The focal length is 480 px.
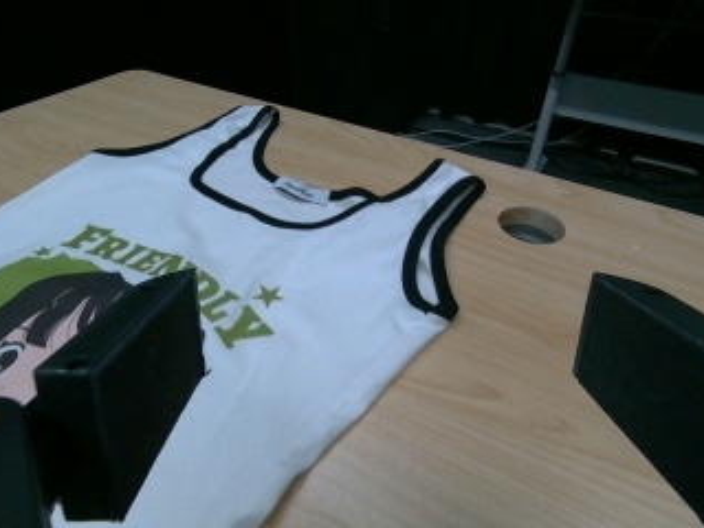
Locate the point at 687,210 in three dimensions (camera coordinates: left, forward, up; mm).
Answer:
(-1189, 1701, 191)

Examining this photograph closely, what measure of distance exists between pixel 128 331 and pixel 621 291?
8.6 centimetres

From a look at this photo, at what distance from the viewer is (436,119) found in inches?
87.29

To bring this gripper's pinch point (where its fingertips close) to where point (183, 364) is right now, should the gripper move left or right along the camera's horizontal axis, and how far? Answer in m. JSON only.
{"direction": "left", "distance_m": 0.039}

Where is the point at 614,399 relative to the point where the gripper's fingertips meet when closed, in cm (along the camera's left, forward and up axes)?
(-4.2, -2.2, -1.9)

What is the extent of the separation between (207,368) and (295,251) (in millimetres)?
106

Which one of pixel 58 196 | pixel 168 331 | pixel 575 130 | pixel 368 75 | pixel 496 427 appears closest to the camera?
pixel 168 331

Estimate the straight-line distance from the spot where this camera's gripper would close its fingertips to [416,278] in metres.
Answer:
0.201

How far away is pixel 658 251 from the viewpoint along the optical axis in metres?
0.344

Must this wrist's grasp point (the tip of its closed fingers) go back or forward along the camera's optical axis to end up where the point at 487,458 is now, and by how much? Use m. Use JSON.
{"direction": "forward", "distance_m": 0.108}

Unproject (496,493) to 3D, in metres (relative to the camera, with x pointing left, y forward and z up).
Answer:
(-0.063, 0.208, -0.100)

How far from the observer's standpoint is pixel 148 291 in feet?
0.286

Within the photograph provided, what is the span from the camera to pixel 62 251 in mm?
324

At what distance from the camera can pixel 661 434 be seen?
79 millimetres

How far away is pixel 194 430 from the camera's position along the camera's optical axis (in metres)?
0.225

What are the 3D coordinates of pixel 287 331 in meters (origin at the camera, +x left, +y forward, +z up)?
(0.037, 0.274, -0.038)

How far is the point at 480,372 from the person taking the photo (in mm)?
259

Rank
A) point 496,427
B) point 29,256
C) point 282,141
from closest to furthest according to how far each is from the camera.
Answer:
point 496,427, point 29,256, point 282,141

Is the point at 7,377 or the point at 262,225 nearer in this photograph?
the point at 7,377

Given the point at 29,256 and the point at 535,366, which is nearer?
the point at 535,366

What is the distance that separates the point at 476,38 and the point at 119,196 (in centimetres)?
188.8

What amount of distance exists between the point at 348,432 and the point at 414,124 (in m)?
2.095

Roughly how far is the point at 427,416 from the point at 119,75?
59.6 cm

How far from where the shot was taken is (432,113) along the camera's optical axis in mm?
2267

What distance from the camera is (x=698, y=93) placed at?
1572mm

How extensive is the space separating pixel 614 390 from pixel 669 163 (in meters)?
2.254

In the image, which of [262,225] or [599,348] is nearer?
[599,348]
